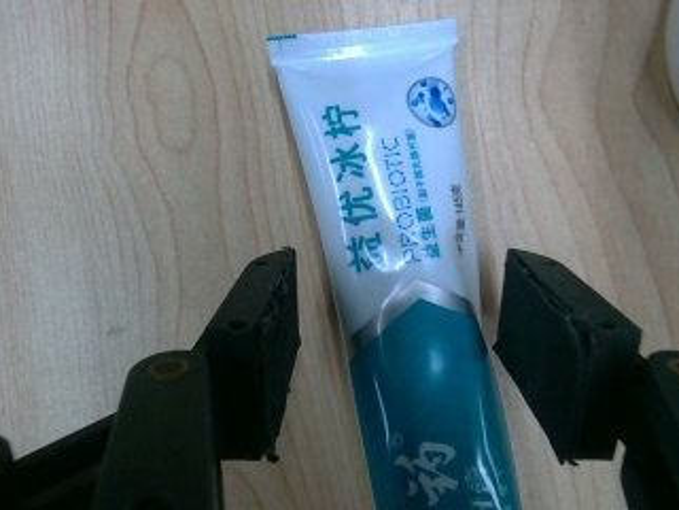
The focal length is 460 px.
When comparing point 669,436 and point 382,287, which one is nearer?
point 669,436

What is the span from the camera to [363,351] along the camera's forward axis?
10.1 centimetres

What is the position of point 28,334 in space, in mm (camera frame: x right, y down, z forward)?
(-79, 20, 121)

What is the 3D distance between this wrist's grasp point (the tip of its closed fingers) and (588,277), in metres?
0.051

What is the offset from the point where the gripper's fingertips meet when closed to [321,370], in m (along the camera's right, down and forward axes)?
(-0.019, 0.021, 0.007)

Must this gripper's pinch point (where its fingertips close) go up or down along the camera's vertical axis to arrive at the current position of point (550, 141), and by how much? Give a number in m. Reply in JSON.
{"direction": "up", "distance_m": 0.038}

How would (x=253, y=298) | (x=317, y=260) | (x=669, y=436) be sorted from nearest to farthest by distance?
(x=669, y=436), (x=253, y=298), (x=317, y=260)

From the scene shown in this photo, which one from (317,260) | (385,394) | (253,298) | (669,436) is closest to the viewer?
(669,436)

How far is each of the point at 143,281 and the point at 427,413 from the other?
0.077 meters

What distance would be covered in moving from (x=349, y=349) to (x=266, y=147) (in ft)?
0.181

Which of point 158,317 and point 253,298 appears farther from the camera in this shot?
point 158,317

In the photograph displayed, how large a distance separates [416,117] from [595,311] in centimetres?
5.8

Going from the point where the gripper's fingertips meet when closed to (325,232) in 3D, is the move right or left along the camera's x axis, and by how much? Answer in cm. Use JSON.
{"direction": "left", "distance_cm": 1.7}

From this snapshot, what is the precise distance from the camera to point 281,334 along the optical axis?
0.083 meters

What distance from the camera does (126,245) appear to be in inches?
4.73

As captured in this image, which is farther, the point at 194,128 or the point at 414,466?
the point at 194,128

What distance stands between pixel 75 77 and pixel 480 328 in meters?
0.118

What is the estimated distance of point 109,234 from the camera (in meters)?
0.120

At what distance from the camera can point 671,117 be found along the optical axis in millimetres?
115

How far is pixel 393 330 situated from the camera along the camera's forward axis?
0.326 feet

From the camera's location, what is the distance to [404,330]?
0.325 feet

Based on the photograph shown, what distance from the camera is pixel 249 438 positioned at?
7.3 cm

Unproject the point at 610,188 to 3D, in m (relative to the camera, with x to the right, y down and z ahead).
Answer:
(0.070, -0.017, 0.116)

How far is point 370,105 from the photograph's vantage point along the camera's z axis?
106 millimetres

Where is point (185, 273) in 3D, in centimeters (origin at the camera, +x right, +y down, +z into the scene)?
(-3.9, 0.5, 12.0)

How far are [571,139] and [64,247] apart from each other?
133 mm
